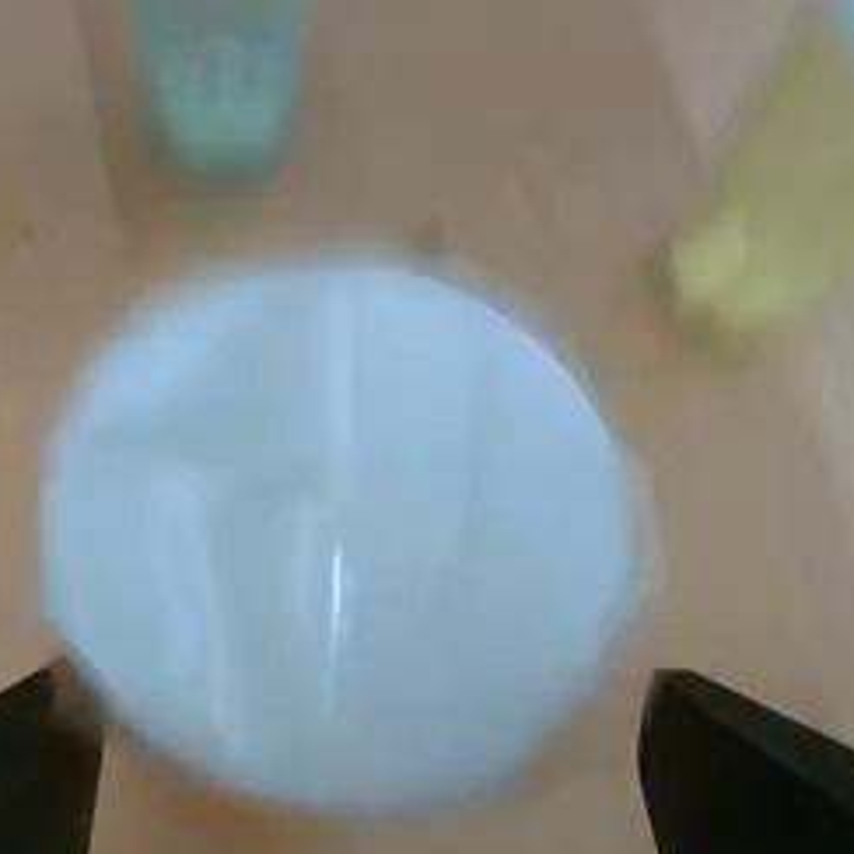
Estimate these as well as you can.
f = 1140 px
> the white cap located at 351,519, width
No need to be exact.
5 centimeters.
